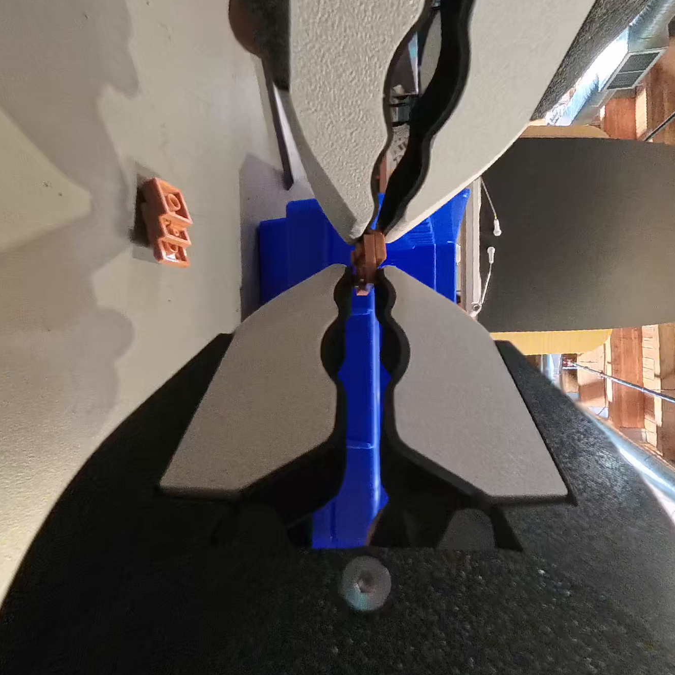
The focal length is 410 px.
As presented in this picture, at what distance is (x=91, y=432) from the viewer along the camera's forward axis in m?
0.146

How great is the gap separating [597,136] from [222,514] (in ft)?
2.360

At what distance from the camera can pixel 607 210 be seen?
0.584m

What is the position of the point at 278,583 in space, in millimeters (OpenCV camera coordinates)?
(-7, 29, 54)

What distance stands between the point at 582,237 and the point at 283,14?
0.646m

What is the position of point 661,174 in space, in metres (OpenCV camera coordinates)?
(0.513, -0.261, 0.592)

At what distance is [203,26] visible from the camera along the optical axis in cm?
19.3

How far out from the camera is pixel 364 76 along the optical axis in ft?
0.275

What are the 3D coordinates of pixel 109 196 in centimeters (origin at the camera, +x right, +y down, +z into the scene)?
(-8.0, -5.1, 14.6)

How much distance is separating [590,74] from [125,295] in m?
5.662

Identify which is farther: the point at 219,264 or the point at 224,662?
the point at 219,264

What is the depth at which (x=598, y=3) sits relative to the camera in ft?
0.245

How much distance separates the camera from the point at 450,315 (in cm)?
10.2

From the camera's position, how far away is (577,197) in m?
0.575

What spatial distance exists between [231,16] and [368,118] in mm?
40

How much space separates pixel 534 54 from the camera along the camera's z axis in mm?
82

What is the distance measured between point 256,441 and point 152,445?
17 millimetres

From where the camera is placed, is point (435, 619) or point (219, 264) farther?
point (219, 264)

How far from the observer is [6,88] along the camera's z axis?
11.1 cm

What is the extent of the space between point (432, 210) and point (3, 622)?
118 mm
